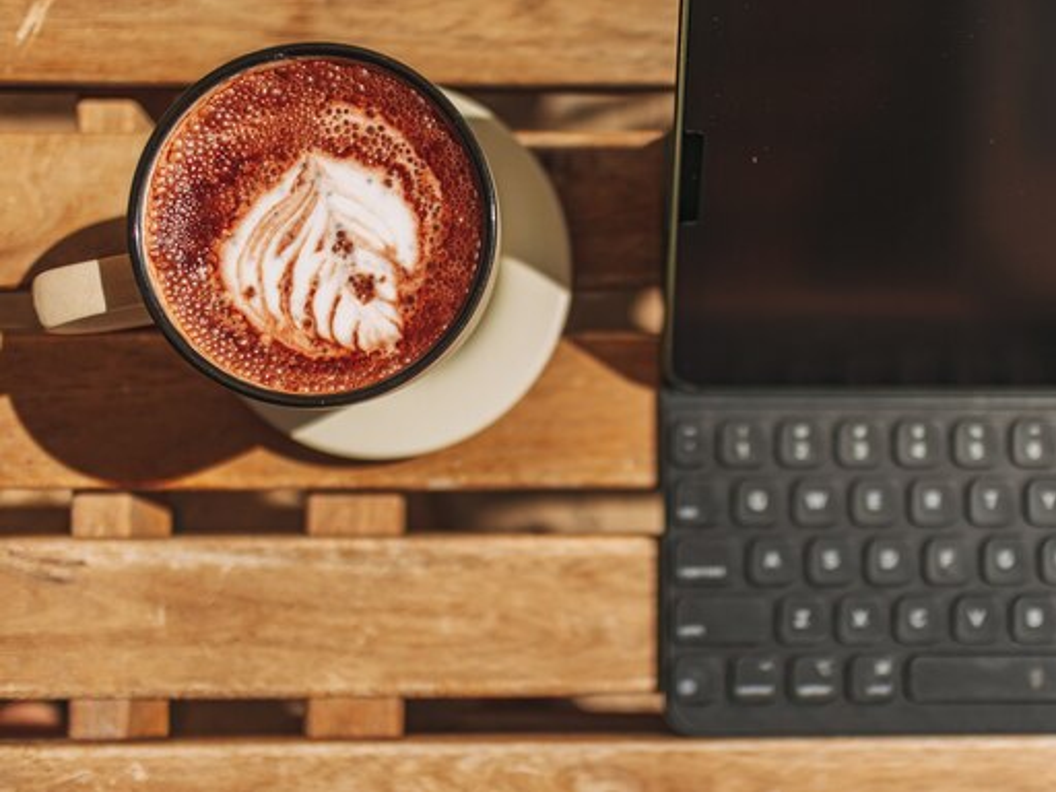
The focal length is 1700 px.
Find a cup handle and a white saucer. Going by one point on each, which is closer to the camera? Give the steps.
Cup handle: pixel (89, 298), depth ≈ 45.9 cm
White saucer: pixel (491, 341), depth ≈ 51.8 cm
Compare the depths: 45.9 < 51.8
Closer: cup handle
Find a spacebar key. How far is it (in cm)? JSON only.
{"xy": [1038, 679], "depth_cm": 52.5}
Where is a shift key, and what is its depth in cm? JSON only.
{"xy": [722, 621], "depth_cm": 52.6}
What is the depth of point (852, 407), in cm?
53.0
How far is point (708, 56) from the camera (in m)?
0.409
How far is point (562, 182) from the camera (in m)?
0.536
